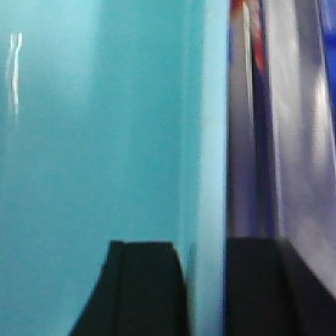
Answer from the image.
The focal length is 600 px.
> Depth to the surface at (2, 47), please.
22 cm.
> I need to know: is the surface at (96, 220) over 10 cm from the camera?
Yes.
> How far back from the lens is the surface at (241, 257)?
10 cm.
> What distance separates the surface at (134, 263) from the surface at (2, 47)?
14 cm.
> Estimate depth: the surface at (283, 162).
32 cm.
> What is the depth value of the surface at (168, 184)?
23 cm.
